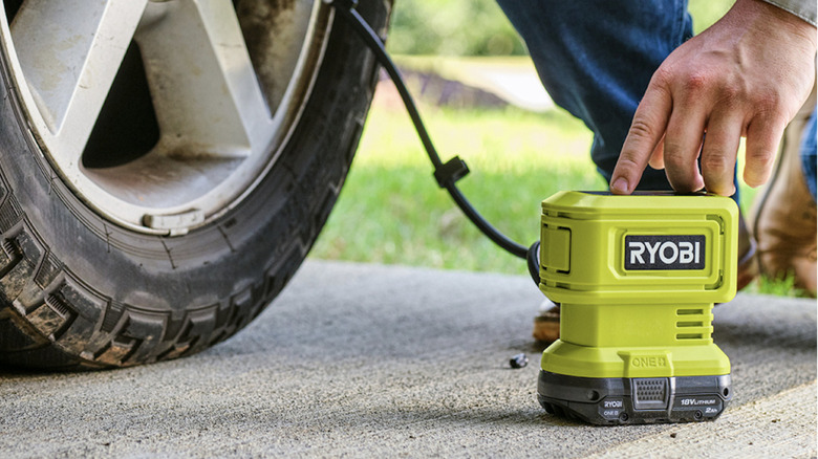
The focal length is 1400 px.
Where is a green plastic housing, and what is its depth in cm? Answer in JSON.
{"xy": [637, 282], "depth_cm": 90.8}
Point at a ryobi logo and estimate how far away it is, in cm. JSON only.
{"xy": [664, 253], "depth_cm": 90.7}
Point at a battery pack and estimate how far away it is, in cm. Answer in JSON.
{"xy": [633, 397], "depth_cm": 91.7}
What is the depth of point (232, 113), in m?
1.11
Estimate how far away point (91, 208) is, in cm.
99.3
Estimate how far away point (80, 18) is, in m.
0.99
